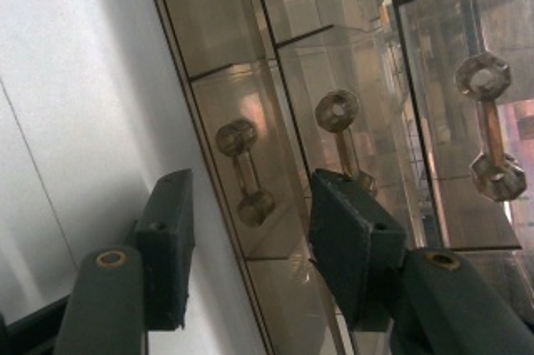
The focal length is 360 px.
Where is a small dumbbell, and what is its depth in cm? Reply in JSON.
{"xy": [499, 177], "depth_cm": 8.9}
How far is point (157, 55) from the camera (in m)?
0.122
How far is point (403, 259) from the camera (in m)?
0.068
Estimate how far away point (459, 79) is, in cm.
8.9
